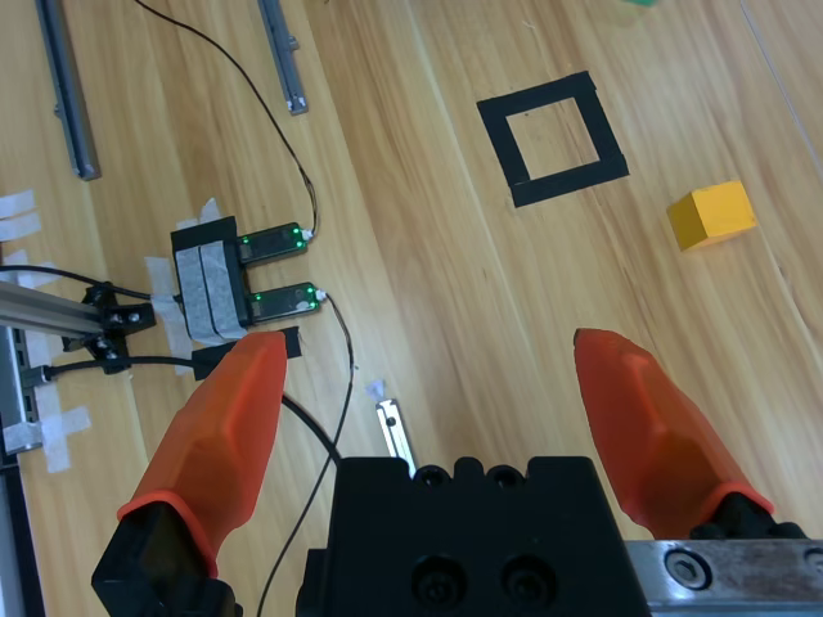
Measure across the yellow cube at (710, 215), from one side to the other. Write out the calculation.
Physical size: about 4.2 cm
Opposite edges: (702, 188), (719, 240)
Size in the image = sqrt((719 - 702)^2 + (240 - 188)^2) = 55 px
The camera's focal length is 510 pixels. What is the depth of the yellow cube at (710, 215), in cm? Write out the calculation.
Depth = focal length * physical size / size in the image = 510 * 4.2 / 55 = 38.9 cm
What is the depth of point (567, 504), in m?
0.075
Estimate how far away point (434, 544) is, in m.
0.069
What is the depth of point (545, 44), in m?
0.445
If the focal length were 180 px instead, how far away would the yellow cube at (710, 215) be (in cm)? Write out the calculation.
Depth = focal length * physical size / size in the image = 180 * 4.2 / 55 = 13.7 cm
